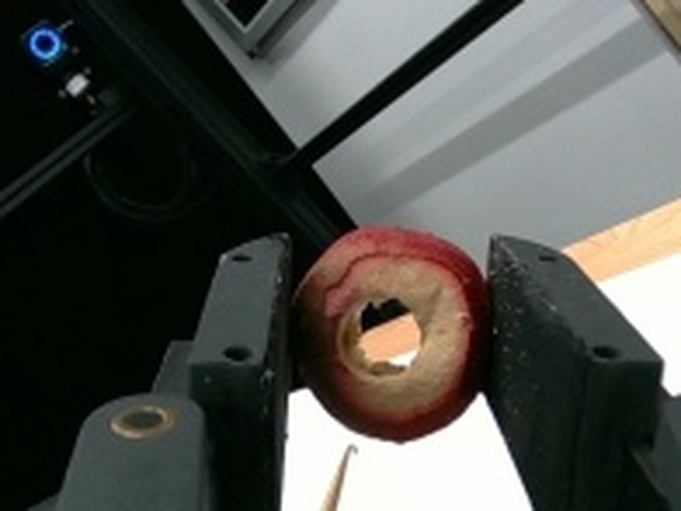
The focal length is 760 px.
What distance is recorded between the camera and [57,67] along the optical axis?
1.477m

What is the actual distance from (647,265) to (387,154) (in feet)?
4.505

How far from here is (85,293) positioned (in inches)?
55.19

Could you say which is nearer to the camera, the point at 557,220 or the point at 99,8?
the point at 99,8

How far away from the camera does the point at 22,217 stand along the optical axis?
4.477 feet

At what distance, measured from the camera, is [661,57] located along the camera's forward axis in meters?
1.412

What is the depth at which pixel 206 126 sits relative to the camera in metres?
1.507

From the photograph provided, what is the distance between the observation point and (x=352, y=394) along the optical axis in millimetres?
109

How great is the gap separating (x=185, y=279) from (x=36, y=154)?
376mm

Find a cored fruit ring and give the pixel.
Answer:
(394, 331)

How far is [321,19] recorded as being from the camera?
1.594 m

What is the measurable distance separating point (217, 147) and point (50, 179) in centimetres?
32.6

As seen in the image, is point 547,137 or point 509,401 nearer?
point 509,401

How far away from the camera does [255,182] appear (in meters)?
1.553

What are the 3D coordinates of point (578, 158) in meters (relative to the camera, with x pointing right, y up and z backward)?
(0.494, 0.202, -1.575)

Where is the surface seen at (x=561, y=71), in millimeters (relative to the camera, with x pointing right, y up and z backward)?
(435, 364, -1496)

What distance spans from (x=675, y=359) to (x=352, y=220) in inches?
61.85

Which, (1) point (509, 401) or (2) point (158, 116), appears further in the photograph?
(2) point (158, 116)
